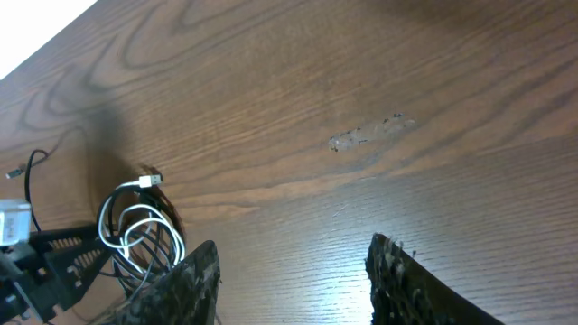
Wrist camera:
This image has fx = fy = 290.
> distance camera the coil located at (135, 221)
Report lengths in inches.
around 16.3 in
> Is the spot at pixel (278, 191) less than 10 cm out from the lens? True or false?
false
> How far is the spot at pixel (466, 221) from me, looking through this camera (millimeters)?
around 249 mm
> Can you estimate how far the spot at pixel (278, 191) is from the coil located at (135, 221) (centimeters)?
around 23.0 cm
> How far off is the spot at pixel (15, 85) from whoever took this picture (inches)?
around 20.9 in
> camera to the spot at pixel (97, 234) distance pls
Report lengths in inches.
around 16.1 in
